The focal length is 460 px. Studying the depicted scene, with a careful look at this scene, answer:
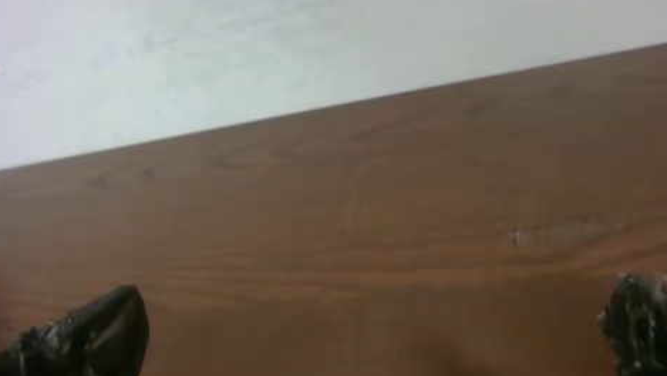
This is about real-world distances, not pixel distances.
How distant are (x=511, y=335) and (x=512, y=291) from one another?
0.111 feet

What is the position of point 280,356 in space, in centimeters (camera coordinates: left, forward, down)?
(3.4, 31.9, 11.2)

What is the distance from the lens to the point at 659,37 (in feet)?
1.669

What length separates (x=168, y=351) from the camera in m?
0.356

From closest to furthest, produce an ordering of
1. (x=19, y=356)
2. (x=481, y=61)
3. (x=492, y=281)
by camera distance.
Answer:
1. (x=19, y=356)
2. (x=492, y=281)
3. (x=481, y=61)

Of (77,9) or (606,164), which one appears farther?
(77,9)

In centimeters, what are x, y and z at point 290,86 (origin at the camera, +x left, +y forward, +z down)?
(5.9, 64.8, -14.4)

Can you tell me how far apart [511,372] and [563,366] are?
0.093 ft

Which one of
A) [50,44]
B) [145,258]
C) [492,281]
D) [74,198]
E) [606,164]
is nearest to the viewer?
[492,281]

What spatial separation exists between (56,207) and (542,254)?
603 millimetres

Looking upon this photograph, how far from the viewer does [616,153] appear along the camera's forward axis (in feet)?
1.233

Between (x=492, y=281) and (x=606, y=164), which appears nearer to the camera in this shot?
(x=492, y=281)

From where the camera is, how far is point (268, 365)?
1.042 ft

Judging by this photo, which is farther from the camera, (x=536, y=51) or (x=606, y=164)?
(x=536, y=51)

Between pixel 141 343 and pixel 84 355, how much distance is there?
0.019 m

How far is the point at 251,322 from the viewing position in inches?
13.93

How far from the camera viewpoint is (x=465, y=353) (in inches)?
10.87

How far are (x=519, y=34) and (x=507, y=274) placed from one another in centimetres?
35.3

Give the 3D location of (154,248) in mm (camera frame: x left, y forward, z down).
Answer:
(177, 478, 59)

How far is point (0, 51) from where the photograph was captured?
0.717m

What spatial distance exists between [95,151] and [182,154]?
230mm

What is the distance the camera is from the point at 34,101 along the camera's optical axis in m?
0.760

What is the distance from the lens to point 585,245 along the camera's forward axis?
1.017 feet
